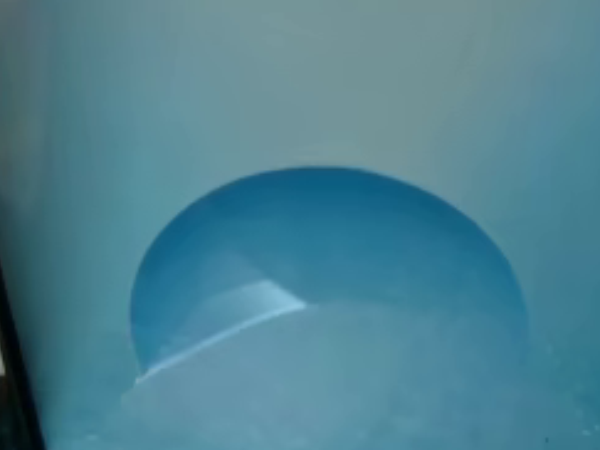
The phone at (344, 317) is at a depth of 8.2 centimetres.
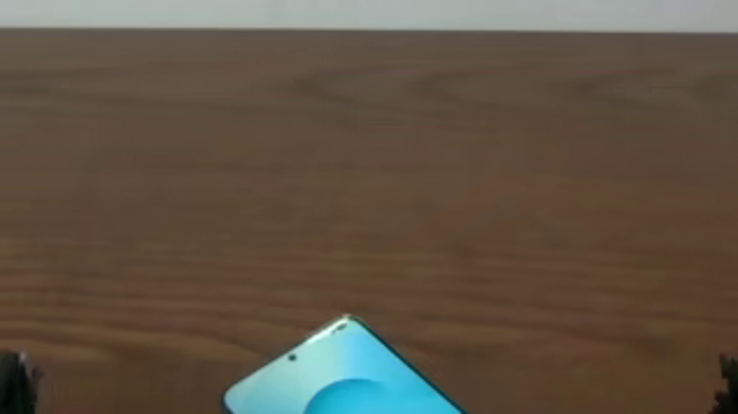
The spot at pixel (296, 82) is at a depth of 53.0 centimetres.
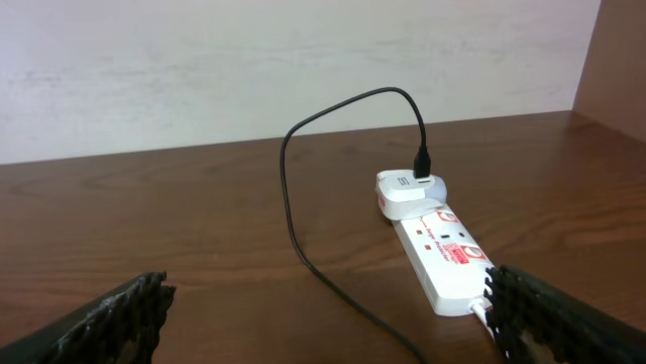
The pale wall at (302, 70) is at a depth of 56.3 centimetres.
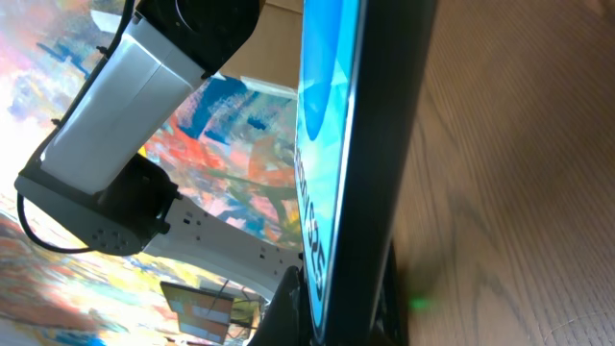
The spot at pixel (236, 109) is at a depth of 94.2 centimetres.
